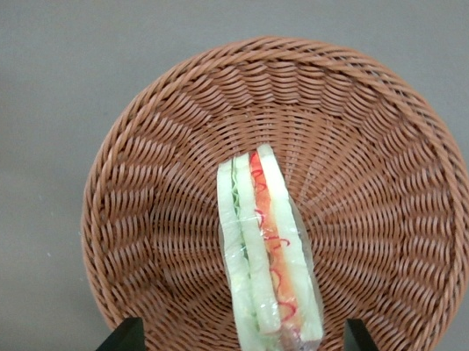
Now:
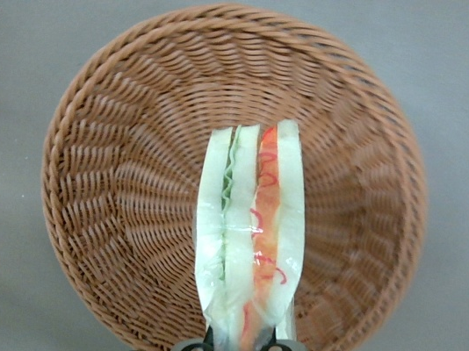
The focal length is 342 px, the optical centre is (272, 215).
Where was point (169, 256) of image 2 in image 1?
[209, 296]
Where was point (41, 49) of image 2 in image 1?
[67, 104]
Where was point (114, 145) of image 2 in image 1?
[149, 187]
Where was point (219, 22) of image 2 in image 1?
[257, 54]
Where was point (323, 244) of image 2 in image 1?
[368, 258]
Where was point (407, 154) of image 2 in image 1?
[448, 152]
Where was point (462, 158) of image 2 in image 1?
out of view
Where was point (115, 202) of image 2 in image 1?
[152, 245]
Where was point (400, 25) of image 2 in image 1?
[409, 44]
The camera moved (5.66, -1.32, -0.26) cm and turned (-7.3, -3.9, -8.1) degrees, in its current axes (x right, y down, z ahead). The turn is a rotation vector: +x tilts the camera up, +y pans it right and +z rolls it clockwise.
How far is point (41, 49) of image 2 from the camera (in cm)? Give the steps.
In image 1: (67, 104)
Lens distortion: small
Corrected for the turn = (67, 104) rotated by (7.3, 3.9, 8.1) degrees = (108, 31)
Parallax in x = 108 - 41 = 67 px
Pixels from centre = 108 - 272 = -164 px
Depth = (focal length × move right - pixels from centre × move ahead) / parallax = (342 × 5.66 - (-164) × (-0.26)) / 67 = (1935.72 - 42.64) / 67 = 1893.08 / 67 = 28.3 cm
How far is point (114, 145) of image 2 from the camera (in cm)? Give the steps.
In image 1: (149, 187)
Lens distortion: small
Corrected for the turn = (149, 187) rotated by (7.3, 3.9, 8.1) degrees = (181, 128)
Parallax in x = 181 - 114 = 67 px
Pixels from centre = 181 - 272 = -91 px
Depth = (focal length × move right - pixels from centre × move ahead) / parallax = (342 × 5.66 - (-91) × (-0.26)) / 67 = (1935.72 - 23.66) / 67 = 1912.06 / 67 = 28.5 cm
